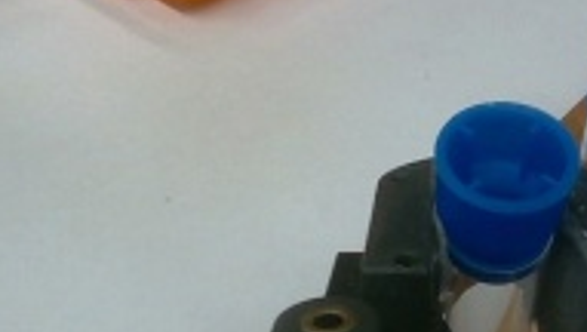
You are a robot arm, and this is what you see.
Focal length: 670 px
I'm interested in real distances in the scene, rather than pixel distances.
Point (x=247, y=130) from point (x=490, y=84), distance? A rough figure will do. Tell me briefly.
Straight line: 104 millimeters.
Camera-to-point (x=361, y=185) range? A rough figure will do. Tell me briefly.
Its depth is about 247 millimeters.
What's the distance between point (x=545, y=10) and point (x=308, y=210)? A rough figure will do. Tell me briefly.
Close to 163 millimeters.
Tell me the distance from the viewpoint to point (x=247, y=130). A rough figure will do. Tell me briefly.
280 millimeters, roughly.
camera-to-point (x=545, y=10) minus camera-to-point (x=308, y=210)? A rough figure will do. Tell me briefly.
That's about 69 millimeters.
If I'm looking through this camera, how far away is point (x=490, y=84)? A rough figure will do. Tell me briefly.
Depth: 279 millimeters.
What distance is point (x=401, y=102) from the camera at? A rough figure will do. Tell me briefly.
Estimated at 278 millimeters.
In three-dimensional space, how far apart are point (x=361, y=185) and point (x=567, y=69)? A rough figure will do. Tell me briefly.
Estimated: 111 millimeters.
